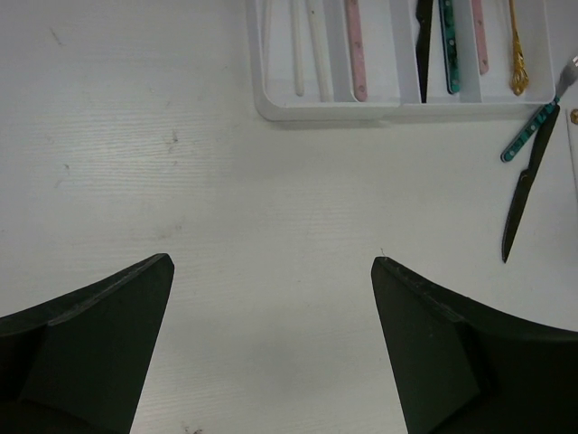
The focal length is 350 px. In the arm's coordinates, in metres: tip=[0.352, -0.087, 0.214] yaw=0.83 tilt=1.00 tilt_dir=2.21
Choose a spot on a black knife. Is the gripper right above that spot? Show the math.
Black knife: pixel (526, 178)
Going straight down, the gripper lands at: (221, 257)
Offset right in the picture ≈ 0.367 m
Offset up in the picture ≈ 0.097 m
Picture right, in the arm's axes = (cos(yaw), sin(yaw)) = (cos(0.83), sin(0.83)) = (0.675, 0.738)
Picture up, in the arm's axes = (-sin(yaw), cos(yaw)) = (-0.738, 0.675)
Move = offset right × picture right + offset up × picture up = 0.367 × (0.675, 0.738) + 0.097 × (-0.738, 0.675) = (0.176, 0.336) m
Target = tip + move = (0.352, -0.087) + (0.176, 0.336) = (0.528, 0.249) m
Distance to move = √(0.176² + 0.336²) = 0.379 m
Lined up (within 0.02 m)? 0.379 ≥ 0.02, so no
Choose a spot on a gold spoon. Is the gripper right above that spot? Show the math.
Gold spoon: pixel (520, 80)
Going straight down, the gripper lands at: (221, 257)
Offset right in the picture ≈ 0.351 m
Offset up in the picture ≈ 0.215 m
Picture right, in the arm's axes = (cos(yaw), sin(yaw)) = (cos(0.83), sin(0.83)) = (0.675, 0.738)
Picture up, in the arm's axes = (-sin(yaw), cos(yaw)) = (-0.738, 0.675)
Move = offset right × picture right + offset up × picture up = 0.351 × (0.675, 0.738) + 0.215 × (-0.738, 0.675) = (0.078, 0.404) m
Target = tip + move = (0.352, -0.087) + (0.078, 0.404) = (0.430, 0.317) m
Distance to move = √(0.078² + 0.404²) = 0.411 m
Lined up (within 0.02 m)? 0.411 ≥ 0.02, so no
